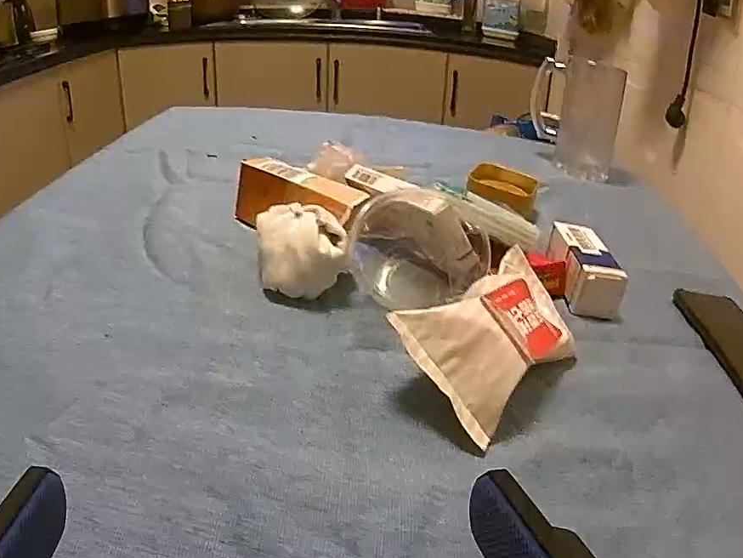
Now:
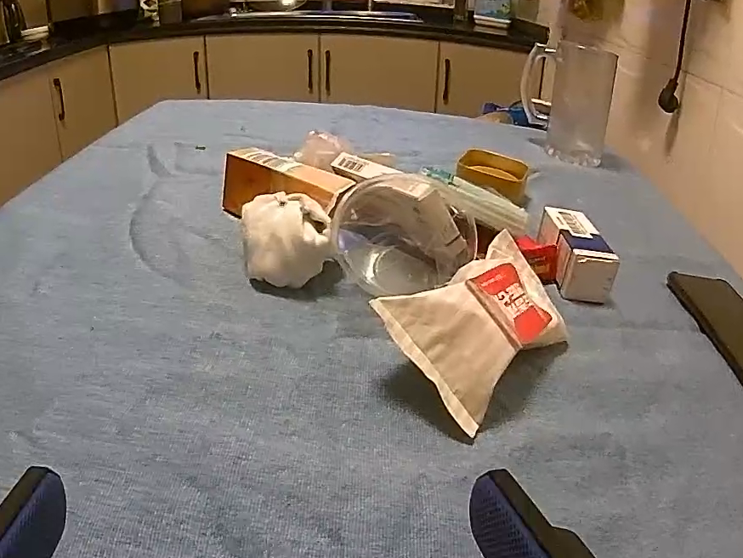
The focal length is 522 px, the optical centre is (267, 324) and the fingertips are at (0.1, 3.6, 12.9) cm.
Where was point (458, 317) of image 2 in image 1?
[472, 332]
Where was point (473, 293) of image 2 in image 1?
[487, 308]
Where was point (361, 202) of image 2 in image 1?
[377, 215]
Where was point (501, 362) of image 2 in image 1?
[514, 377]
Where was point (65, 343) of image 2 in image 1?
[78, 348]
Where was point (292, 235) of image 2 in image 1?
[307, 246]
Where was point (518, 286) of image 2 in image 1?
[530, 301]
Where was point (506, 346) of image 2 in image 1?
[518, 361]
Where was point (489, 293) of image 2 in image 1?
[502, 308]
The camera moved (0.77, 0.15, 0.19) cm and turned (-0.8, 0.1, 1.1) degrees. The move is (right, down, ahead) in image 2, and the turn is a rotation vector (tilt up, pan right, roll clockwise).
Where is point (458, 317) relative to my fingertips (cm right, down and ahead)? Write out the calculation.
In image 1: (472, 332)
Lens distortion: too large to triangulate
Estimated depth ≈ 22.2 cm
Right of the camera ≈ 8.5 cm
Down from the camera ≈ -0.3 cm
From the fingertips = (right, down, depth) − fingertips = (8.5, -0.3, 22.2) − (0.1, 3.6, 12.9) = (8.4, -3.9, 9.3) cm
Would the fingertips close on that exact spot? no
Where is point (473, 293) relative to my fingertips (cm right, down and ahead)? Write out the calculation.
In image 1: (487, 308)
Lens distortion: too large to triangulate
Estimated depth ≈ 22.4 cm
Right of the camera ≈ 9.3 cm
Down from the camera ≈ -1.4 cm
From the fingertips = (right, down, depth) − fingertips = (9.3, -1.4, 22.4) − (0.1, 3.6, 12.9) = (9.2, -5.0, 9.5) cm
Would the fingertips close on that exact spot? no
